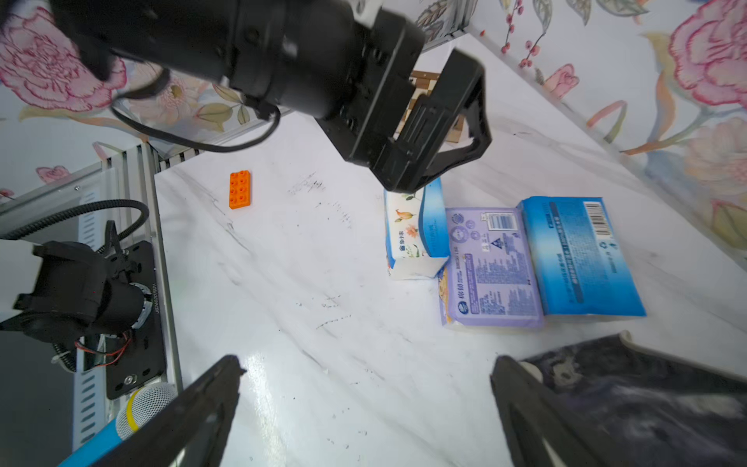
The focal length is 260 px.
so is the blue pack seen at [584, 279] left of the tool tip or what
Yes or no?
=> No.
How far is it, along the gripper's heading, from the fingertips to the blue pack seen at [584, 279] (m)?
=> Something like 0.164 meters.
